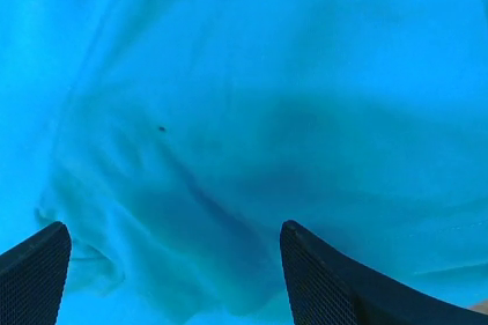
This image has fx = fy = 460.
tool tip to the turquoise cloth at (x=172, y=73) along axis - 0.057 meters
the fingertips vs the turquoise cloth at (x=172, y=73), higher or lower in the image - lower
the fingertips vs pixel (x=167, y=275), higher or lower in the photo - higher
